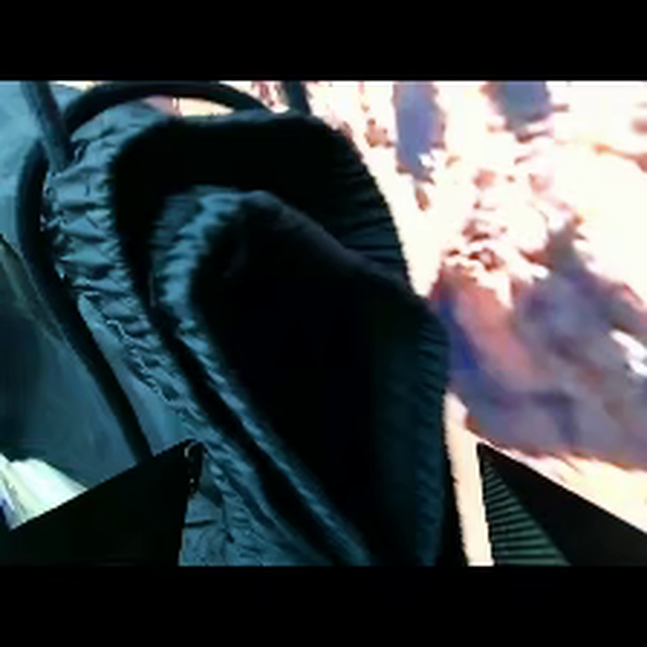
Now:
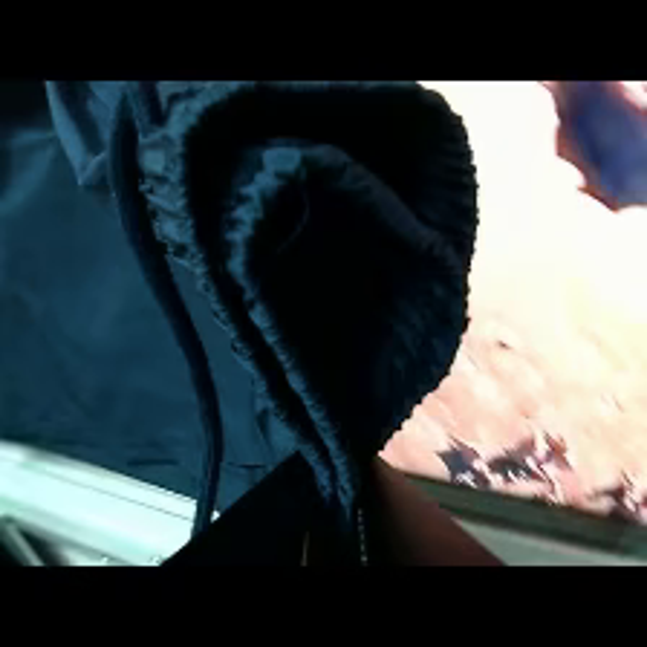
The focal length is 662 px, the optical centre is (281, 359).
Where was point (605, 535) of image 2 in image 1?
out of view
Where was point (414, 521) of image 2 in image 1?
on the gripper
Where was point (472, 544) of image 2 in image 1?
on the gripper
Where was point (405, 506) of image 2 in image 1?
on the gripper
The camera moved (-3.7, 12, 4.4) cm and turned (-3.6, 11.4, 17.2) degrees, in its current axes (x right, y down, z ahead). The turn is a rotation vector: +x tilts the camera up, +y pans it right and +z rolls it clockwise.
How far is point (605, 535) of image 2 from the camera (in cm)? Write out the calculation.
In image 1: out of view, so can't triangulate
Depth ≈ 30.8 cm
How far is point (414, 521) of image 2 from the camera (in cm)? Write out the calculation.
In image 1: it moves with the camera, so can't triangulate
Depth ≈ 11.9 cm
